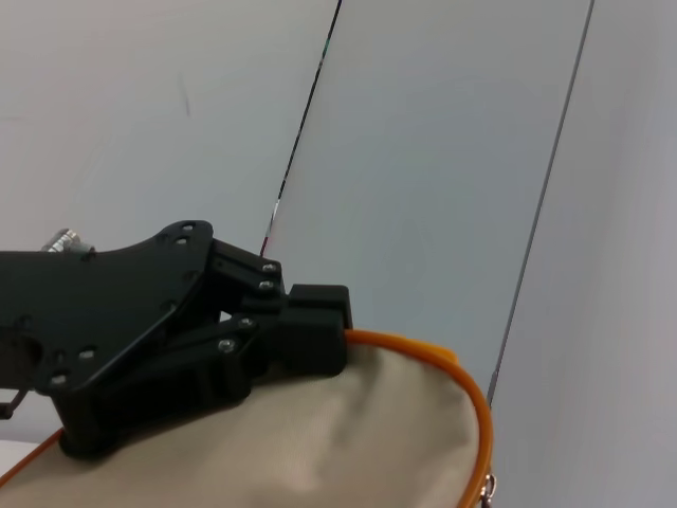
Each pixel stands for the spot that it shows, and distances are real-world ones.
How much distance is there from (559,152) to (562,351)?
0.21 meters

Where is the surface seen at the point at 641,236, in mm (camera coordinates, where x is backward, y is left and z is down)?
(-632, -289, -19)

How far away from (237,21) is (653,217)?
53.5 cm

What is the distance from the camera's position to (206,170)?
834mm

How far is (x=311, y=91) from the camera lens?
835 millimetres

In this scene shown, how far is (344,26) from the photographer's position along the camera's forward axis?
0.85 m

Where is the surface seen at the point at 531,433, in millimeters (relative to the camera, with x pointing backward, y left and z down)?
(-642, -185, 177)

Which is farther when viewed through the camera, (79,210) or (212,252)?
(79,210)

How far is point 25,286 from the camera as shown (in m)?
0.18

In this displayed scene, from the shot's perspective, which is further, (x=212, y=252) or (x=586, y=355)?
(x=586, y=355)

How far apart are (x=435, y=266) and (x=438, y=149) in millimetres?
140

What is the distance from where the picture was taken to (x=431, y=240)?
73.6 centimetres

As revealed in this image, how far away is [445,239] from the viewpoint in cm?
72.7

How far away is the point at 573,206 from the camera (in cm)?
67.9

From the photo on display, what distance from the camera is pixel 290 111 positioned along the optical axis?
32.91 inches

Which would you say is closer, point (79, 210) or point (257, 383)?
point (257, 383)

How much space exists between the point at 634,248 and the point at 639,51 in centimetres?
21.5

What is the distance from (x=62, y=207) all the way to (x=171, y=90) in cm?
19.8

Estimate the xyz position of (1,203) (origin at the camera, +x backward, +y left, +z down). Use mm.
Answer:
(-710, 377, -57)

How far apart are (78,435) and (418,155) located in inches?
25.50

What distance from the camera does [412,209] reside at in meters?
0.76
